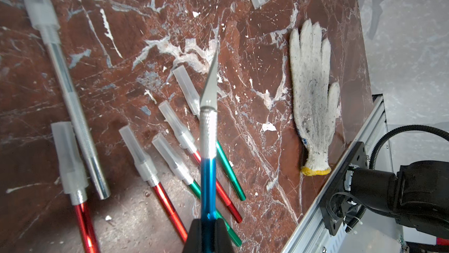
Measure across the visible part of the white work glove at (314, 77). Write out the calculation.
True size ≈ 21.6 cm
Edge pixels: (312, 25), (320, 174)
Size in the image = √((320 - 312)² + (174 - 25)²) = 149 px
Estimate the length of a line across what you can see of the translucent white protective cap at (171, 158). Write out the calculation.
True size ≈ 4.9 cm
Edge pixels: (155, 135), (190, 184)
Size in the image = √((190 - 155)² + (184 - 135)²) = 60 px
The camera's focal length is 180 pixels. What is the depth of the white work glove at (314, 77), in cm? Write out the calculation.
Distance = focal length · true size / size in the image = 180 · 21.6 / 149 = 26.1 cm
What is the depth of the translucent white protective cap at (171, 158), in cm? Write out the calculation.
Distance = focal length · true size / size in the image = 180 · 4.9 / 60 = 14.7 cm
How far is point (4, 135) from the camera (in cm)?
9.8
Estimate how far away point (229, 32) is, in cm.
18.8
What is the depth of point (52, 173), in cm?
10.9
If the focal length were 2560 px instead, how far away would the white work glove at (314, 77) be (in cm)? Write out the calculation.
Distance = focal length · true size / size in the image = 2560 · 21.6 / 149 = 371.1 cm
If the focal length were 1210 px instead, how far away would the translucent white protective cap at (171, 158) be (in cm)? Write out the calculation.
Distance = focal length · true size / size in the image = 1210 · 4.9 / 60 = 98.8 cm
